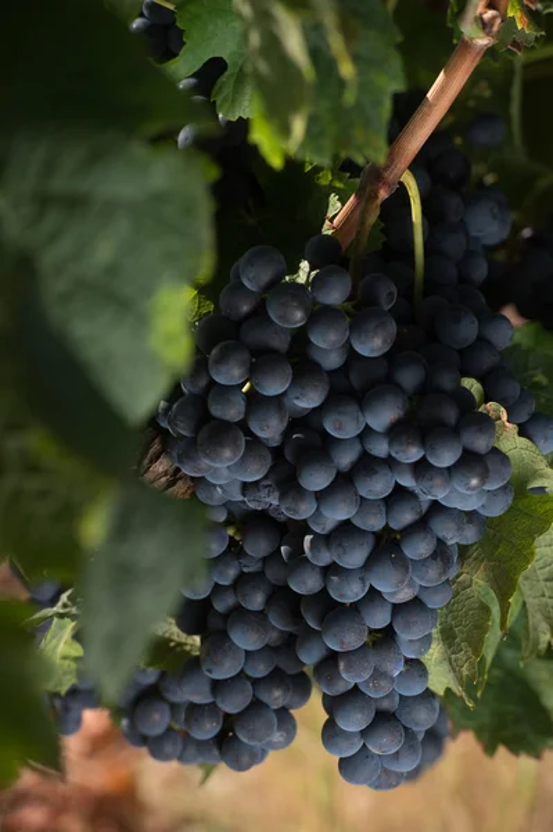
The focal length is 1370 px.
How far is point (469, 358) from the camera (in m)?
0.462
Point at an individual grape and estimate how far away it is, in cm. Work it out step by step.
Location: (264, 336)
Opposite edges: (240, 327), (288, 344)
Apparent size = √((288 - 240)² + (344 - 327)²) = 51 px
Physical size ≈ 1.6 cm
Depth = focal length · physical size / apparent size = 1370 · 1.6 / 51 = 43.0 cm
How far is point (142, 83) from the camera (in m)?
0.328
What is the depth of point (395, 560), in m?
0.435
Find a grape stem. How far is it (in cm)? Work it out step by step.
Location: (409, 140)
Opposite edges: (340, 243), (495, 21)
Apparent size = √((495 - 340)² + (243 - 21)²) = 271 px
Physical size ≈ 8.6 cm
Depth = focal length · physical size / apparent size = 1370 · 8.6 / 271 = 43.5 cm
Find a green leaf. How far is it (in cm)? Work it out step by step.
Location: (137, 580)
Opposite edges: (101, 688), (165, 497)
Apparent size = √((165 - 101)² + (688 - 497)²) = 201 px
Physical size ≈ 4.7 cm
Depth = focal length · physical size / apparent size = 1370 · 4.7 / 201 = 32.0 cm
